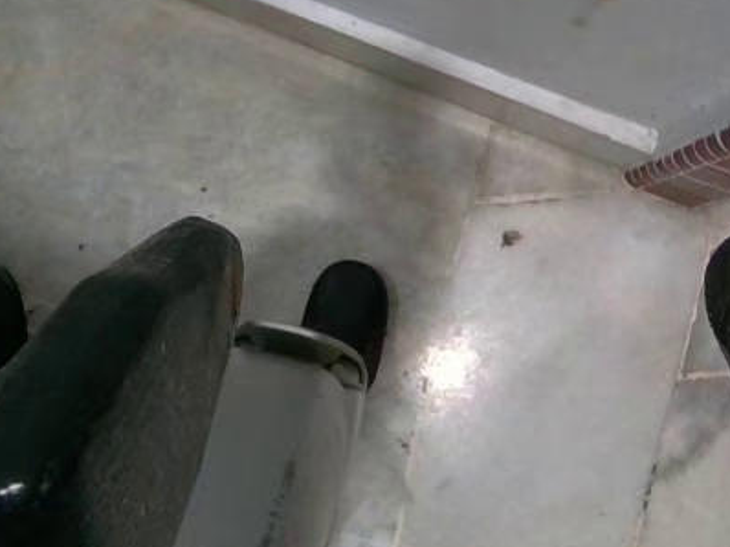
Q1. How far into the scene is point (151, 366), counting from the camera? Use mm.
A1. 71 millimetres.

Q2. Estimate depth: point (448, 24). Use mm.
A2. 480 millimetres.

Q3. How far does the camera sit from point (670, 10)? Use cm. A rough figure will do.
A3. 34 centimetres.

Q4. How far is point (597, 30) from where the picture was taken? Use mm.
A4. 397 millimetres.

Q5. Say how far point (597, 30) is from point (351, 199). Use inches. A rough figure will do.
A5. 12 inches.

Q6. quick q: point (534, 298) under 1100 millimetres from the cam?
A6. Yes.

